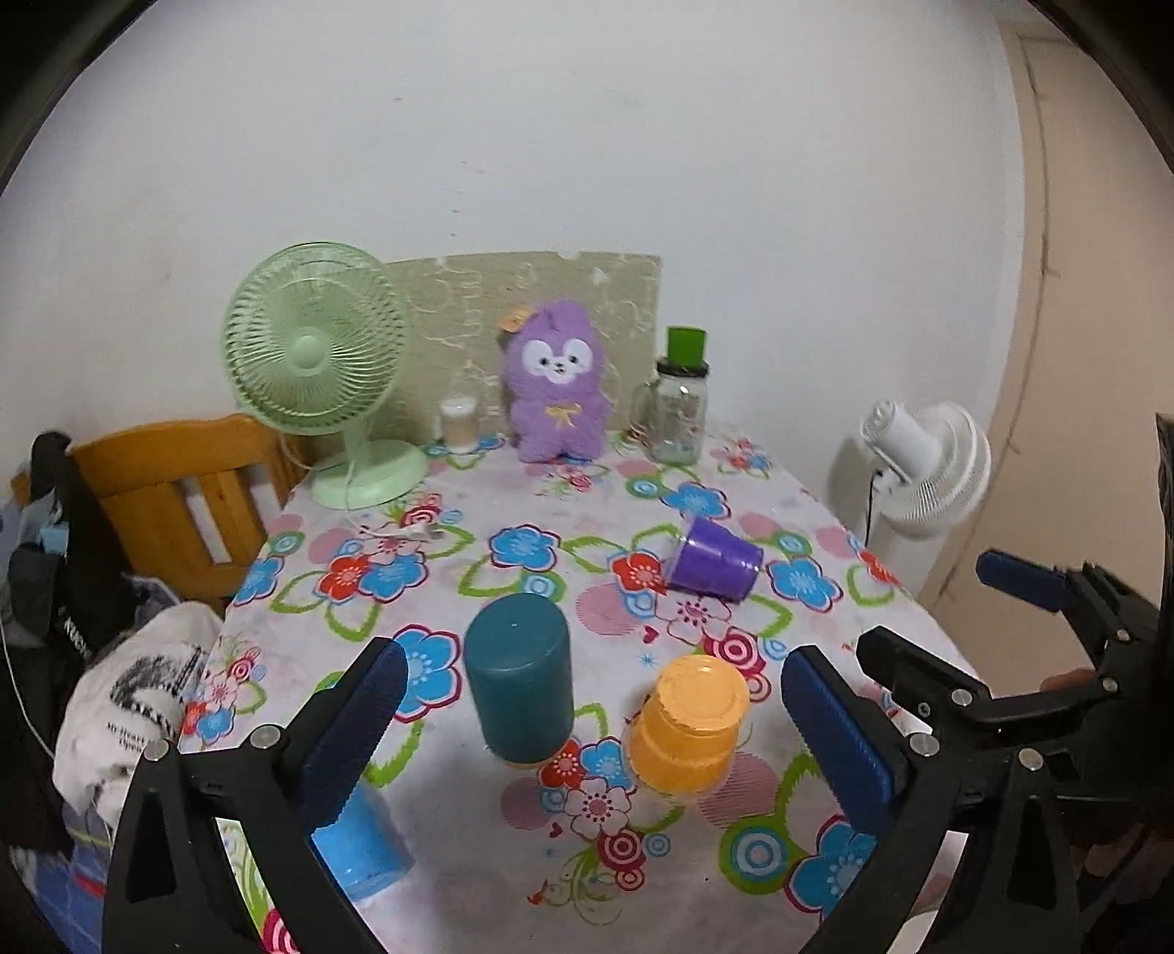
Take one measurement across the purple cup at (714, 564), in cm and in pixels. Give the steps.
Real size ≈ 6.0 cm
Opposite edges: (701, 594), (730, 531)
Apparent size = √((730 − 701)² + (594 − 531)²) = 69 px
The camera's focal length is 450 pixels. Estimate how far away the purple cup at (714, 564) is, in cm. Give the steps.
Distance from the camera = focal length × real size / apparent size = 450 × 6.0 / 69 = 39.1 cm
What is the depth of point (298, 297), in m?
0.334
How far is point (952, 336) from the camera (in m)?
0.752
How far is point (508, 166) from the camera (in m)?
0.474
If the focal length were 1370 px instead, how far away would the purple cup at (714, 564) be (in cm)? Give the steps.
Distance from the camera = focal length × real size / apparent size = 1370 × 6.0 / 69 = 119.1 cm
